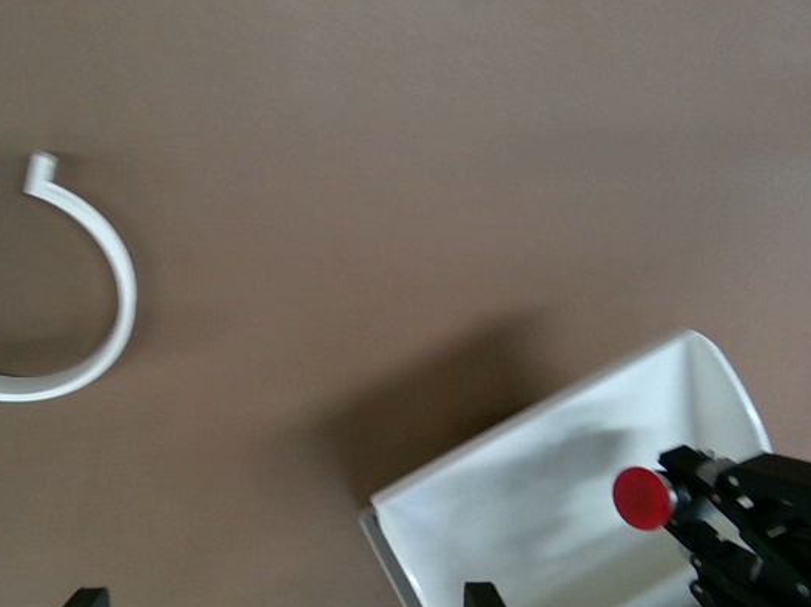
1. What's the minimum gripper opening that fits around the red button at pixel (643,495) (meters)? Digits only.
0.043
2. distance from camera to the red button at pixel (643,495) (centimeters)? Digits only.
39.9
